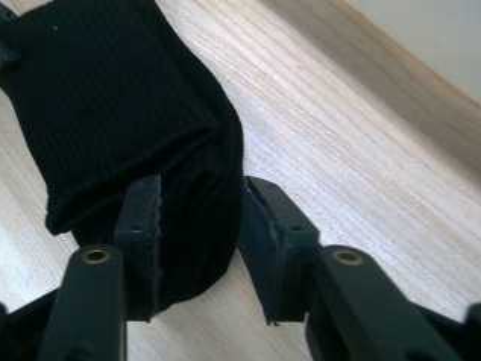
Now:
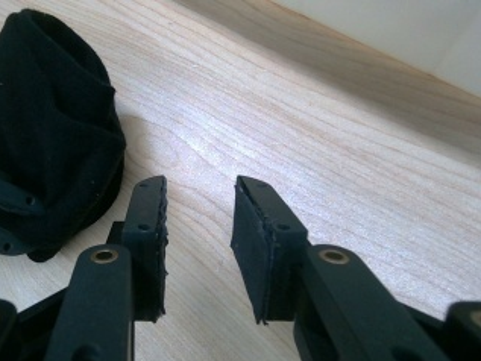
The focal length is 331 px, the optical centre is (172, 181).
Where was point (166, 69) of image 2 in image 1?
[291, 127]
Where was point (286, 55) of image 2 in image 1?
[442, 146]
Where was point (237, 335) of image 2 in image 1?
out of view
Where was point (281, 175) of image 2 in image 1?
[423, 292]
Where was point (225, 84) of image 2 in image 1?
[364, 165]
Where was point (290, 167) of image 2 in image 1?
[435, 285]
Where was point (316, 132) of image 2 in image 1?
[470, 251]
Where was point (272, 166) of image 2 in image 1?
[413, 279]
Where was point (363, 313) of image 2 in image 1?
on the gripper
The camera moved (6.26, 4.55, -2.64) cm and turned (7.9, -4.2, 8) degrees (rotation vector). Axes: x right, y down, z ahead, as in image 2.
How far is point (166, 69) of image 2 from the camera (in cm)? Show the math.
Same point in image 1: (291, 127)
Lens distortion: small
With the camera's turn undone = (291, 127) rotated by (-7.9, 4.2, -8) degrees = (311, 154)
Parallax in x = 311 - 166 = 145 px
Pixels from centre = 311 - 172 = 139 px
Depth = (focal length · move right - pixels from centre · move ahead) / parallax = (331 · 6.26 - 139 · (-2.64)) / 145 = (2072.06 - (-366.96)) / 145 = 2439.02 / 145 = 16.8 cm
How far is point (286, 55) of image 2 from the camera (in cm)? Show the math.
Same point in image 1: (442, 146)
Lens distortion: small
With the camera's turn undone = (442, 146) rotated by (-7.9, 4.2, -8) degrees = (476, 150)
Parallax in x = 476 - 286 = 190 px
Pixels from centre = 476 - 172 = 304 px
Depth = (focal length · move right - pixels from centre · move ahead) / parallax = (331 · 6.26 - 304 · (-2.64)) / 190 = (2072.06 - (-802.56)) / 190 = 2874.62 / 190 = 15.1 cm
